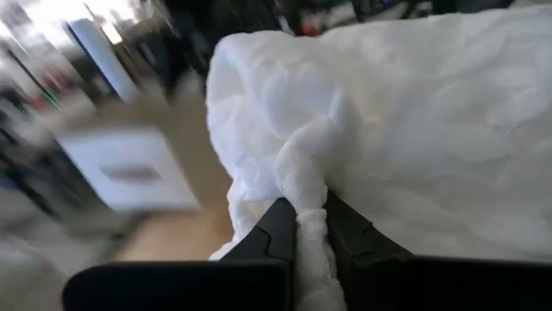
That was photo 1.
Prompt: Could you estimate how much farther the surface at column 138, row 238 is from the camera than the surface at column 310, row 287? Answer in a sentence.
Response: The depth of the surface at column 138, row 238 exceeds that of the surface at column 310, row 287 by 54.8cm.

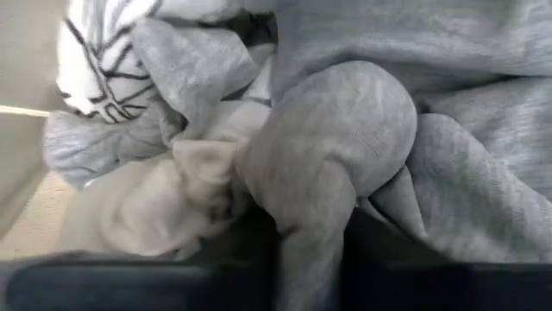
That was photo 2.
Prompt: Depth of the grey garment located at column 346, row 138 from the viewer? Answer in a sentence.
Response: Measured from the camera, the grey garment located at column 346, row 138 is 7.8cm away.

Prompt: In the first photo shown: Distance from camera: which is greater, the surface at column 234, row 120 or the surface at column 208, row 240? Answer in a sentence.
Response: Of the surface at column 234, row 120 and the surface at column 208, row 240, the more remote from the camera is the surface at column 208, row 240.

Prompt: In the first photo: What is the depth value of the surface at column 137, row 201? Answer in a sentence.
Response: The surface at column 137, row 201 sits 64.2cm from the camera.

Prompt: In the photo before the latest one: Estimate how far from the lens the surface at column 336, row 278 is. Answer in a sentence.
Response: The camera is separated from the surface at column 336, row 278 by 6.9cm.

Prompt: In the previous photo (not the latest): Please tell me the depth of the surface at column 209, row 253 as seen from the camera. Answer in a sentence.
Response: The photo places the surface at column 209, row 253 at a depth of 49.3cm.

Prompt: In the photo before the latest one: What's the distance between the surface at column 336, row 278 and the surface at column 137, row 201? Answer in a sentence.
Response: Taking depth into account, the surface at column 336, row 278 and the surface at column 137, row 201 are 67.1cm apart.

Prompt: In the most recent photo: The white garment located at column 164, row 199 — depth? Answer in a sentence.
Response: Along the camera's viewing axis, the white garment located at column 164, row 199 is 9.6cm out.

